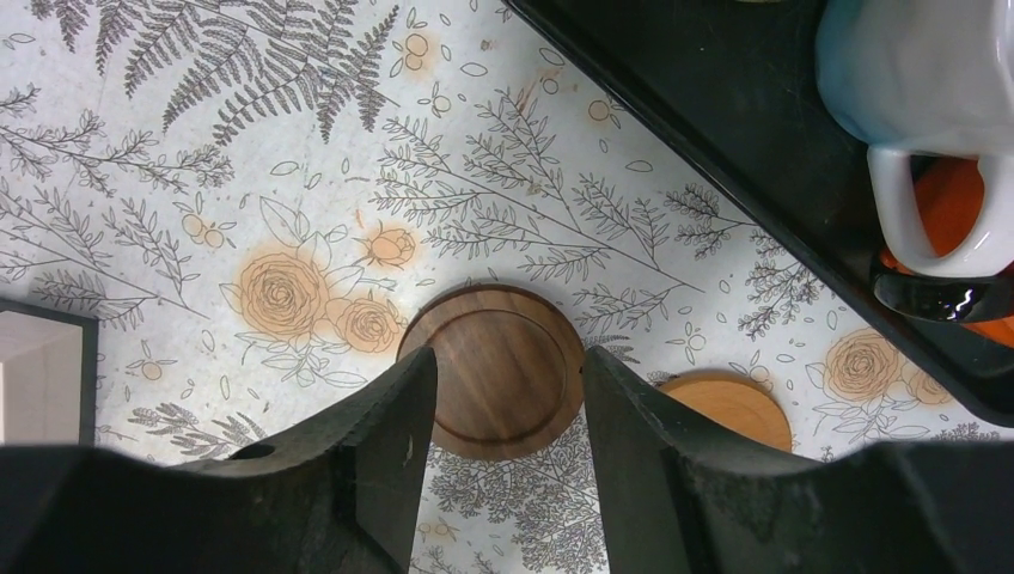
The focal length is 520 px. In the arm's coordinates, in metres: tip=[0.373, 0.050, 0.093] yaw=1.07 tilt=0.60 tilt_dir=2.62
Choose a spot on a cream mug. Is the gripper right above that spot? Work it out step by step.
Cream mug: pixel (914, 56)
Where the gripper would land: (508, 280)
Error right in the image ≈ 0.123 m
Error up in the image ≈ 0.084 m
Image right, in the arm's axes = (cos(yaw), sin(yaw)) = (cos(1.07), sin(1.07)) = (0.480, 0.877)
Image up, in the arm's axes = (-sin(yaw), cos(yaw)) = (-0.877, 0.480)
Move = error right × image right + error up × image up = 0.123 × (0.480, 0.877) + 0.084 × (-0.877, 0.480) = (-0.015, 0.148) m
New position = tip + move = (0.373, 0.050) + (-0.015, 0.148) = (0.358, 0.198) m
Length of the move = √((-0.015)² + 0.148²) = 0.149 m
Lined up (within 0.02 m)? 0.149 ≥ 0.02, so no
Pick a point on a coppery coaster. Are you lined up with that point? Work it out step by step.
Coppery coaster: pixel (501, 337)
Where the gripper would land: (508, 280)
Error right in the image ≈ -0.004 m
Error up in the image ≈ -0.026 m
Image right, in the arm's axes = (cos(yaw), sin(yaw)) = (cos(1.07), sin(1.07)) = (0.480, 0.877)
Image up, in the arm's axes = (-sin(yaw), cos(yaw)) = (-0.877, 0.480)
Move = error right × image right + error up × image up = -0.004 × (0.480, 0.877) + (-0.026) × (-0.877, 0.480) = (0.021, -0.016) m
New position = tip + move = (0.373, 0.050) + (0.021, -0.016) = (0.394, 0.034) m
Length of the move = √(0.021² + (-0.016)²) = 0.026 m
Lined up (within 0.02 m)? 0.026 ≥ 0.02, so no
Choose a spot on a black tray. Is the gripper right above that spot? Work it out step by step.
Black tray: pixel (702, 62)
Where the gripper would land: (508, 280)
Error right in the image ≈ 0.079 m
Error up in the image ≈ 0.091 m
Image right, in the arm's axes = (cos(yaw), sin(yaw)) = (cos(1.07), sin(1.07)) = (0.480, 0.877)
Image up, in the arm's axes = (-sin(yaw), cos(yaw)) = (-0.877, 0.480)
Move = error right × image right + error up × image up = 0.079 × (0.480, 0.877) + 0.091 × (-0.877, 0.480) = (-0.042, 0.113) m
New position = tip + move = (0.373, 0.050) + (-0.042, 0.113) = (0.331, 0.163) m
Length of the move = √((-0.042)² + 0.113²) = 0.121 m
Lined up (within 0.02 m)? 0.121 ≥ 0.02, so no
